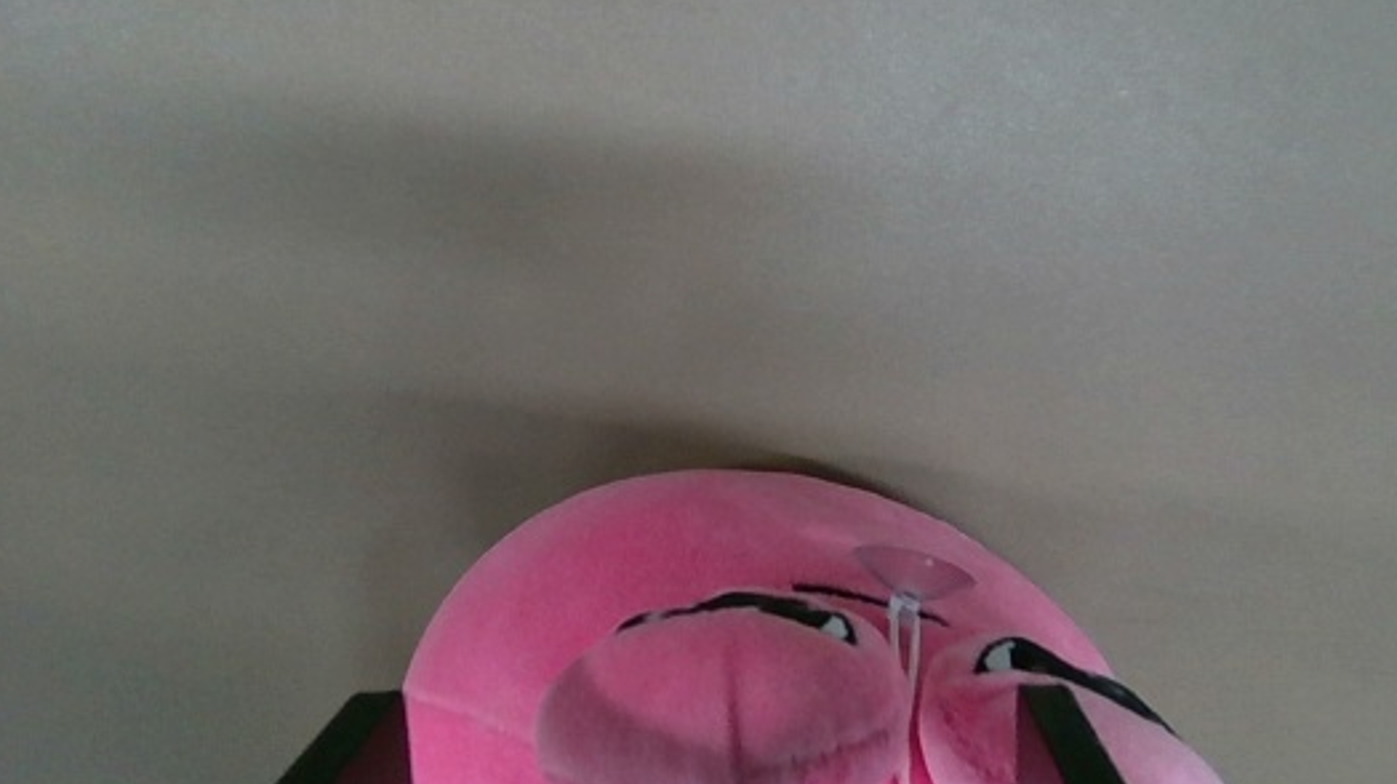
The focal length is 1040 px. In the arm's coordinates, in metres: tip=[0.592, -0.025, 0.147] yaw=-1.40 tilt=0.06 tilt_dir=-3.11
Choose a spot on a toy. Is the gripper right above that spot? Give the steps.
Toy: pixel (713, 694)
Going straight down, the gripper lands at: (716, 685)
Error right in the image ~ 0.000 m
Error up in the image ~ 0.000 m
Image right, in the arm's axes = (cos(yaw), sin(yaw)) = (cos(-1.40), sin(-1.40)) = (0.170, -0.985)
Image up, in the arm's axes = (-sin(yaw), cos(yaw)) = (0.985, 0.170)
Move = error right * image right + error up * image up = 0.000 * (0.170, -0.985) + 0.000 * (0.985, 0.170) = (0.000, 0.000) m
Target = tip + move = (0.592, -0.025) + (0.000, 0.000) = (0.592, -0.025) m
Length of the move = sqrt(0.000**2 + 0.000**2) = 0.000 m
Lined up (within 0.02 m)? 0.000 < 0.02, so yes
